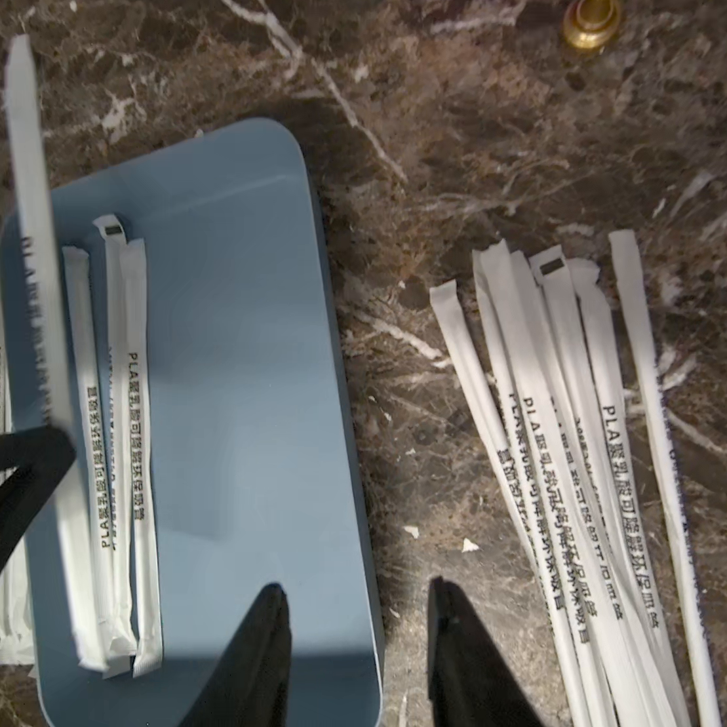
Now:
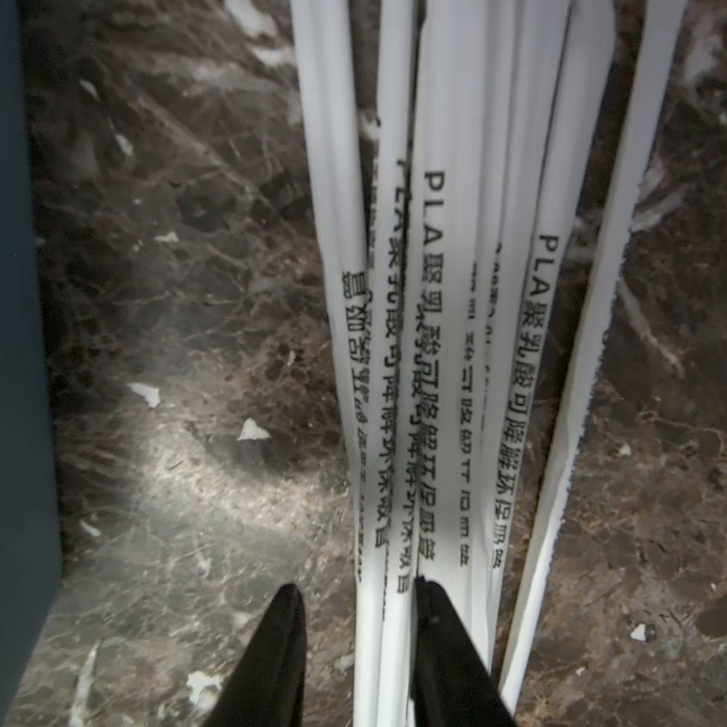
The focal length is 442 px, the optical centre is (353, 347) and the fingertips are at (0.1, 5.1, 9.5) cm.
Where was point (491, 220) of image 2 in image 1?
[566, 410]
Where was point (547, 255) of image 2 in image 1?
[611, 417]
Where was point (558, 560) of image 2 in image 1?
[715, 624]
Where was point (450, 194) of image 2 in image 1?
[537, 406]
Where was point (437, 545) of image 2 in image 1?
[596, 605]
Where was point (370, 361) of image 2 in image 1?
[523, 495]
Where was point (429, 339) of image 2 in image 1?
[550, 477]
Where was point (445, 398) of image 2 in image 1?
[570, 509]
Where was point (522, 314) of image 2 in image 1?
[609, 452]
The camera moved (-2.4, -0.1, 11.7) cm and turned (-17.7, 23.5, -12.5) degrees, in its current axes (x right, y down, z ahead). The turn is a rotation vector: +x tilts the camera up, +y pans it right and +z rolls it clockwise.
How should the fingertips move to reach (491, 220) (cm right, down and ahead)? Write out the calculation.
Match in image 1: (566, 410)
Lens distortion: small
Without the rotation = (566, 410) rotated by (17.7, -23.5, 12.5) degrees = (368, 294)
Disparity in x = 368 - 491 = -123 px
Pixels from centre = 368 - 353 = 15 px
Depth = (focal length * move right - pixels from centre * move ahead) / disparity = (442 * (-2.4) - 15 * 11.7) / (-123) = (-1060.8 - 175.5) / (-123) = -1236.3 / (-123) = 10.1 cm
Right of the camera ≈ 3.1 cm
Down from the camera ≈ -2.7 cm
Offset = (right, down, depth) - fingertips = (3.1, -2.7, 10.1) - (0.1, 5.1, 9.5) = (3.0, -7.8, 0.6) cm
Between the fingers? no
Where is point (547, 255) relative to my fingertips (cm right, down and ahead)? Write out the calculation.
Match in image 1: (611, 417)
Lens distortion: small
Without the rotation = (611, 417) rotated by (17.7, -23.5, 12.5) degrees = (400, 307)
Disparity in x = 400 - 547 = -147 px
Pixels from centre = 400 - 353 = 47 px
Depth = (focal length * move right - pixels from centre * move ahead) / disparity = (442 * (-2.4) - 47 * 11.7) / (-147) = (-1060.8 - 549.9) / (-147) = -1610.7 / (-147) = 11.0 cm
Right of the camera ≈ 4.8 cm
Down from the camera ≈ -2.1 cm
Offset = (right, down, depth) - fingertips = (4.8, -2.1, 11.0) - (0.1, 5.1, 9.5) = (4.7, -7.2, 1.5) cm
Between the fingers? no
